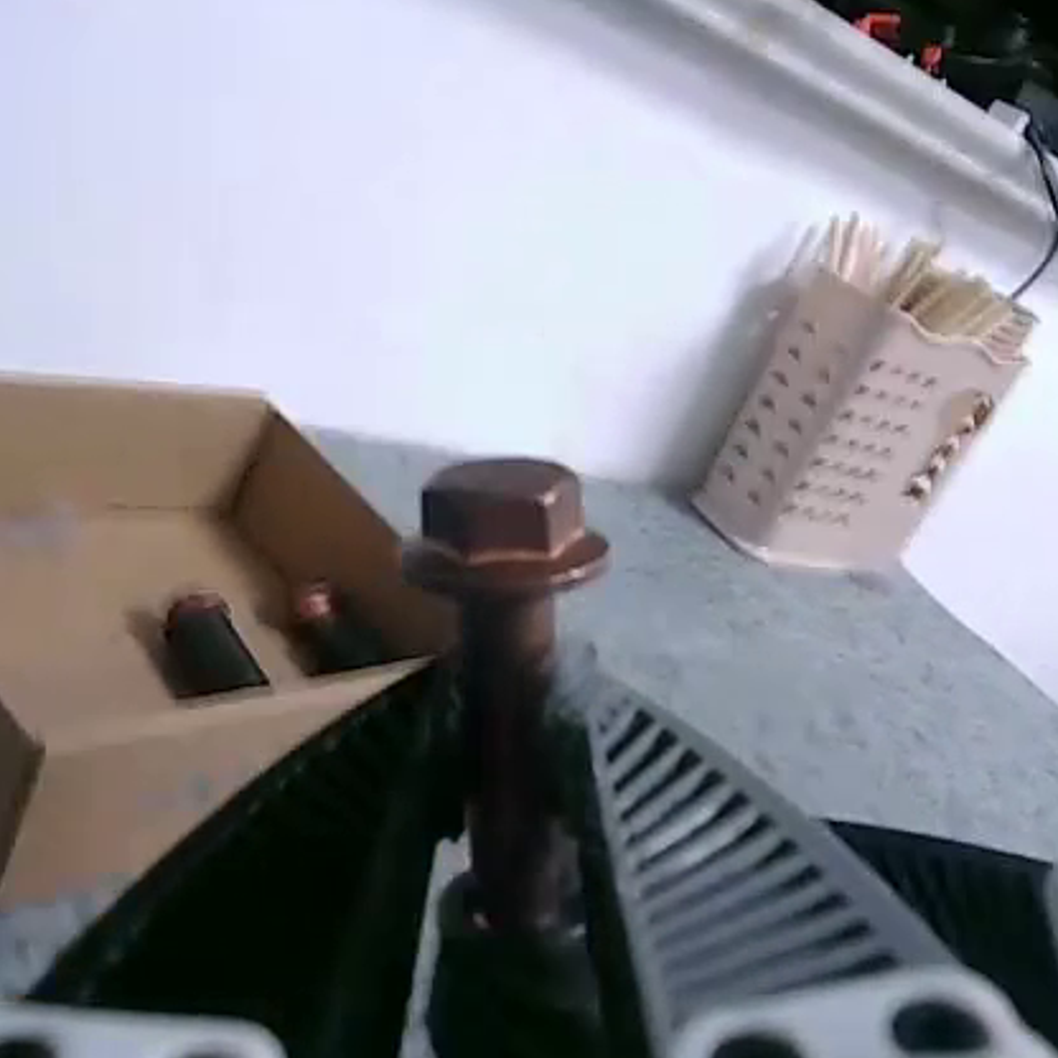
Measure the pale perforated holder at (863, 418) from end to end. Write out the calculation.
Actual size: about 15.8 cm
Opposite edges: (800, 562), (910, 319)
Size in pixels = sqrt((910 - 800)^2 + (562 - 319)^2) = 267 px
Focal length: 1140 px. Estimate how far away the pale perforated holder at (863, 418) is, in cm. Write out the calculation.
Depth = focal length * actual size / size in pixels = 1140 * 15.8 / 267 = 67.5 cm
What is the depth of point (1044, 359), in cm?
81.9
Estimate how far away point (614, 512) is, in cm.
62.5
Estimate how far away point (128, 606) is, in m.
0.36
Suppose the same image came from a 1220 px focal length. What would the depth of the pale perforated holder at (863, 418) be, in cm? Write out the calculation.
Depth = focal length * actual size / size in pixels = 1220 * 15.8 / 267 = 72.2 cm
